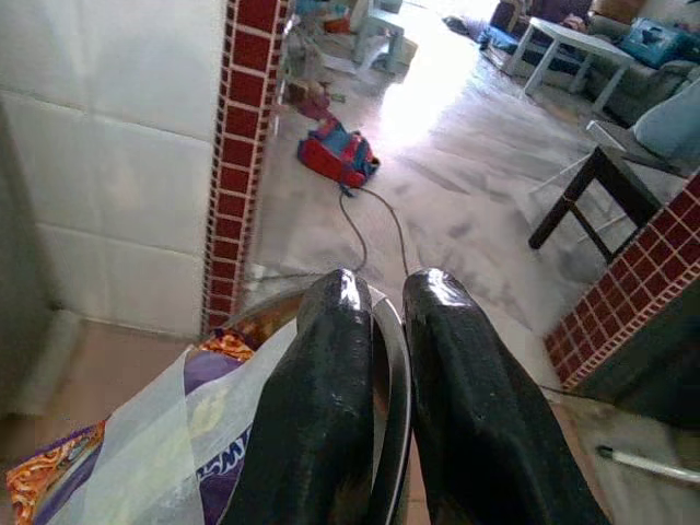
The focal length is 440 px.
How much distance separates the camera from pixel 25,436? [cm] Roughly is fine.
77 centimetres

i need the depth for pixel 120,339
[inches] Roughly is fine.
36 inches

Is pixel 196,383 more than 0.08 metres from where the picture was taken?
Yes

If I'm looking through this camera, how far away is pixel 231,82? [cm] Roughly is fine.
59 centimetres

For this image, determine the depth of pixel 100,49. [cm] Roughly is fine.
56 centimetres

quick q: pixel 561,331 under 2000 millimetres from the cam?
Yes

